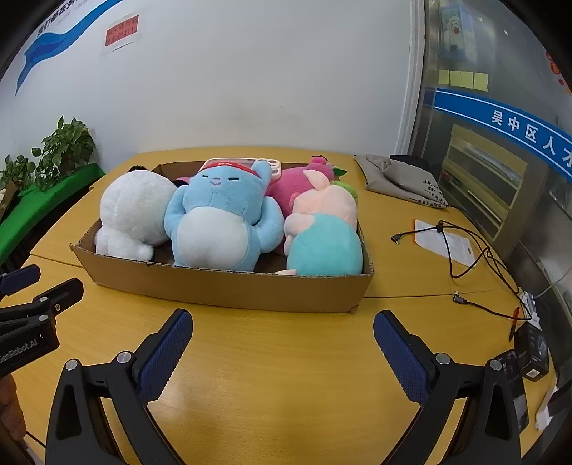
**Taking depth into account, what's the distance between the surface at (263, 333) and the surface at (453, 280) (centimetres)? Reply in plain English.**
The distance from the surface at (263, 333) to the surface at (453, 280) is 37.6 centimeters.

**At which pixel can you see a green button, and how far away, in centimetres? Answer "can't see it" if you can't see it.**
can't see it

